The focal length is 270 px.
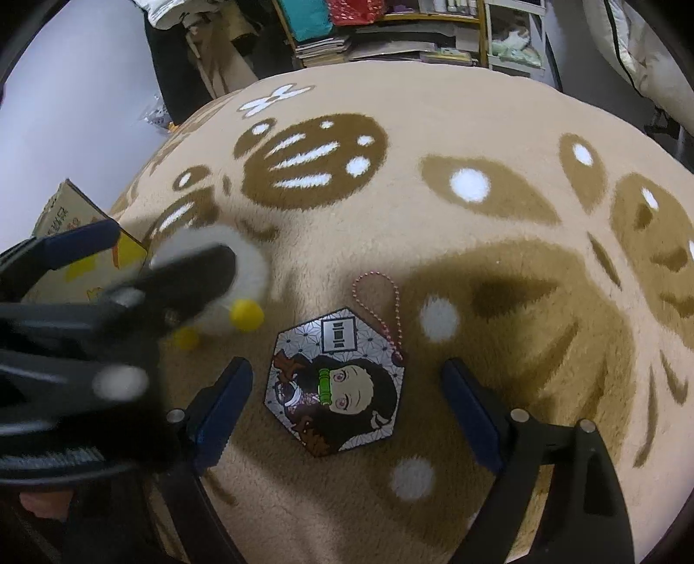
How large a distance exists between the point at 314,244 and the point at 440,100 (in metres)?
0.19

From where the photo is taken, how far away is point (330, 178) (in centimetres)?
16.8

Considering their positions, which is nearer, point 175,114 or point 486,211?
point 486,211

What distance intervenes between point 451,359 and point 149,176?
45.6 cm

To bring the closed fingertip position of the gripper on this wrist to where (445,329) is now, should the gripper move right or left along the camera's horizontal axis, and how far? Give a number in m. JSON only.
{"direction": "right", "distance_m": 0.043}

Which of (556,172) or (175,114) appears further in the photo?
(175,114)

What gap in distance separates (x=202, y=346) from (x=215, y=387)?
68 mm

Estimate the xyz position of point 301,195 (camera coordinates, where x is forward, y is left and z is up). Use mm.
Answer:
(168, 30, 61)

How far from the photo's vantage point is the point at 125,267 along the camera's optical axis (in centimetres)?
17.0

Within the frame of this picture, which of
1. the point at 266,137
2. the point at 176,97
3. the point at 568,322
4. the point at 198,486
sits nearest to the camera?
the point at 198,486

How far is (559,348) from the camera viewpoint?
9.4 centimetres

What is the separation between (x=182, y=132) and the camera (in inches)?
14.32

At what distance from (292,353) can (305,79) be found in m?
0.36

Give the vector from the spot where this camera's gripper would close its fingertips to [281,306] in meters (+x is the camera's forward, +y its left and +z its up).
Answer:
(0.008, 0.035, 0.027)

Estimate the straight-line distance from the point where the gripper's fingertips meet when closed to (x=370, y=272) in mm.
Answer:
45

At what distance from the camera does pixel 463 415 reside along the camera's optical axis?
8.3 cm

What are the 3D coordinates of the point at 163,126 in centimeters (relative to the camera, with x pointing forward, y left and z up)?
(76.8, 76.7, 67.5)

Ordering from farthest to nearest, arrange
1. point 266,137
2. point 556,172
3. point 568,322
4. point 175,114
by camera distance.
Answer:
point 175,114
point 266,137
point 556,172
point 568,322

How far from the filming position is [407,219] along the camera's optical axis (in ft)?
0.46

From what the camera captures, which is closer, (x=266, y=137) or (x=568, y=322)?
(x=568, y=322)

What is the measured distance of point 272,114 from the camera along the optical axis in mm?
236

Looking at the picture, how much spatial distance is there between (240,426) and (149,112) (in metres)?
1.26

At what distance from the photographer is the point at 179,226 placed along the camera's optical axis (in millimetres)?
191

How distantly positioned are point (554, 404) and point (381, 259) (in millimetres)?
113

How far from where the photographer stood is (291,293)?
0.456 feet

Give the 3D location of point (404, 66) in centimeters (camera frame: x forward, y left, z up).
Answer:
(25.1, -7.4, 28.5)

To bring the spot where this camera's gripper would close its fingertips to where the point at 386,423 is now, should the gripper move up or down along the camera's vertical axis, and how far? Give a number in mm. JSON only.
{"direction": "down", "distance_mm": 21}
